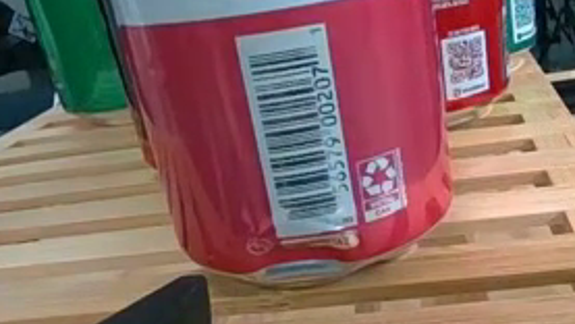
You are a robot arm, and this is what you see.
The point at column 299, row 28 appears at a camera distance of 0.122 meters.
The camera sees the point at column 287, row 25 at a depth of 0.122 meters.
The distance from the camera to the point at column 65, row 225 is 0.220 meters.
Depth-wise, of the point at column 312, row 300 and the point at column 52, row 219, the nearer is the point at column 312, row 300.
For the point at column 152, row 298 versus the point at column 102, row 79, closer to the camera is the point at column 152, row 298.
